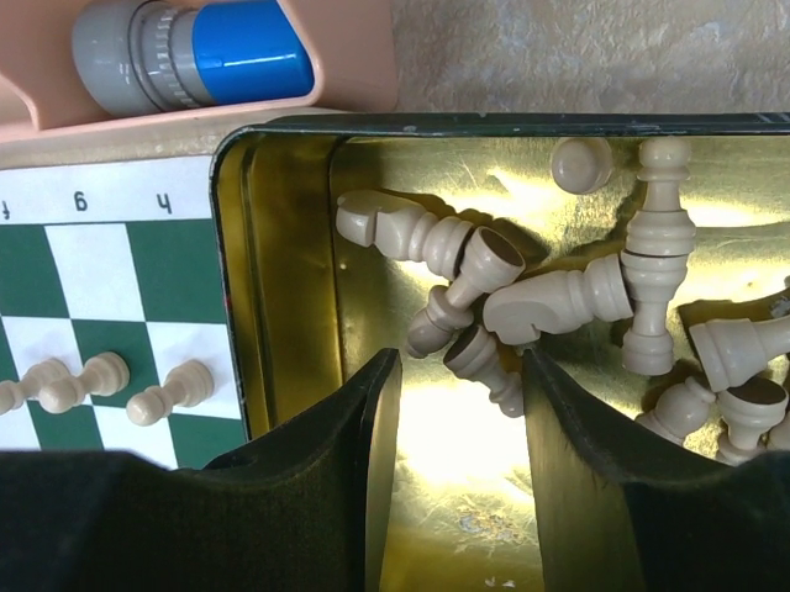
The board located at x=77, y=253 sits 153 millimetres from the gripper's fingertips.
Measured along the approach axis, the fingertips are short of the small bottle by 50 millimetres.
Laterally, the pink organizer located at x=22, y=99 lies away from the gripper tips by 109 millimetres to the left.
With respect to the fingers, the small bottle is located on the left.
